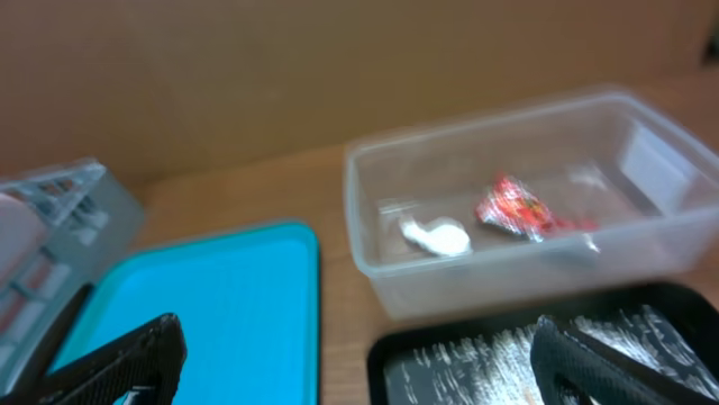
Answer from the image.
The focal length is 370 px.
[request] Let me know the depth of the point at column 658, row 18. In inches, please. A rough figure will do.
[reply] 20
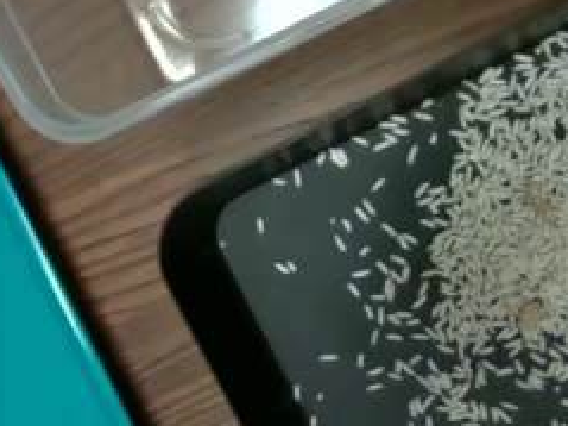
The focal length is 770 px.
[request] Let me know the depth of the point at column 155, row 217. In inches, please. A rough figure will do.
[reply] 12
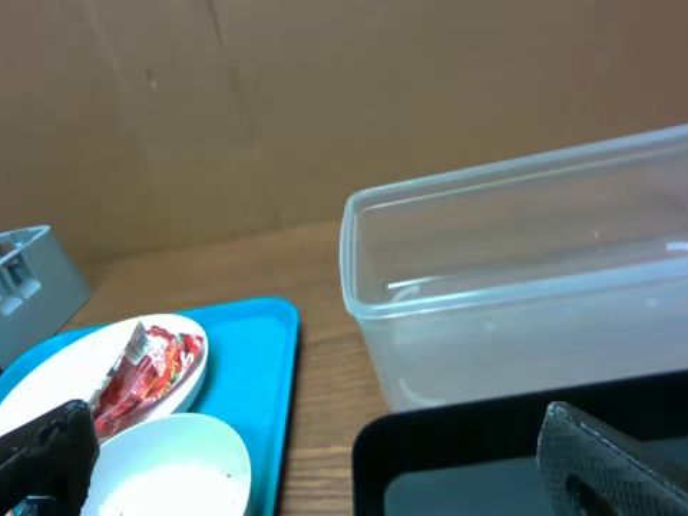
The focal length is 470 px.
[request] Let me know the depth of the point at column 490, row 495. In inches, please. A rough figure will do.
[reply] 10
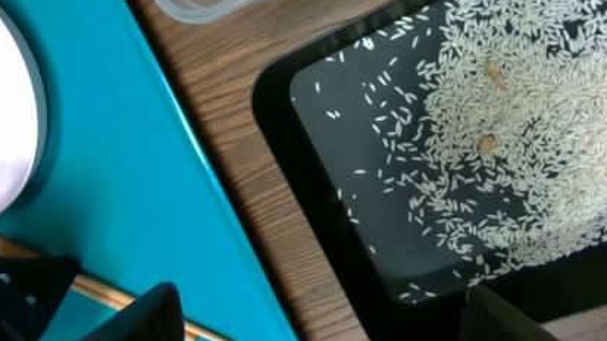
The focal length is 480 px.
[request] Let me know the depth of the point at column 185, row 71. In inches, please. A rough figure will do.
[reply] 12
